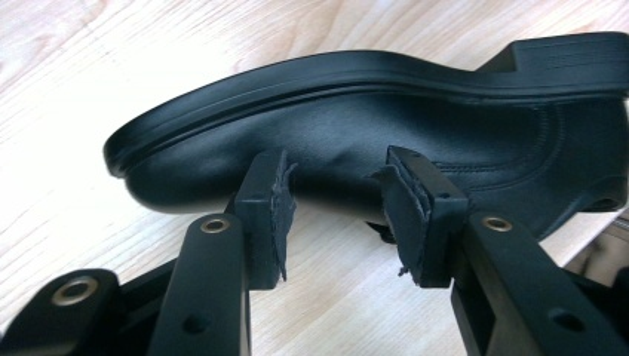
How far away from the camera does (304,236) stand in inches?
8.52

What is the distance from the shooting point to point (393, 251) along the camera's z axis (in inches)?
8.63

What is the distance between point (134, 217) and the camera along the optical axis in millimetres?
210

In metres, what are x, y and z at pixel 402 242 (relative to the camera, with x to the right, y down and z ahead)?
(0.027, 0.019, 0.095)

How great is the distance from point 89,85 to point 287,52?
0.14m

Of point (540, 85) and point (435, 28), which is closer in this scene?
point (540, 85)

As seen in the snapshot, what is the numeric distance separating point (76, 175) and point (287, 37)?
0.17m

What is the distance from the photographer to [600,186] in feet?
0.52

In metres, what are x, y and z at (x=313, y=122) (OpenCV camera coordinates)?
(0.000, -0.021, 0.122)

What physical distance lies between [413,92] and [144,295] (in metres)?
0.12

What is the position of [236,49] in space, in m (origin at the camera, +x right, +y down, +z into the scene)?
(-0.055, -0.092, 0.231)

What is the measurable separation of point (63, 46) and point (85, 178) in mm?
95

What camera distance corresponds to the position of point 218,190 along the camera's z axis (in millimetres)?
128

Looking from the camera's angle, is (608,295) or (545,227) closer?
(608,295)

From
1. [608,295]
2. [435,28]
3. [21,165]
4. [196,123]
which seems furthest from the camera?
[435,28]

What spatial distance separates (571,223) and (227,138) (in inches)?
9.87

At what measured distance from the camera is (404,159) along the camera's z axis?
102 mm

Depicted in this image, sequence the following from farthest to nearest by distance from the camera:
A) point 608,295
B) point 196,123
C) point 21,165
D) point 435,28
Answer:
point 435,28 > point 21,165 > point 196,123 > point 608,295

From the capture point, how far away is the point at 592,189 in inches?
6.17

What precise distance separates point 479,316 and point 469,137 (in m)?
0.09

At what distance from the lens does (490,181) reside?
0.14 metres

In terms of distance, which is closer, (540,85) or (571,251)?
(540,85)

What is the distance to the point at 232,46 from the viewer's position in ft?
0.76
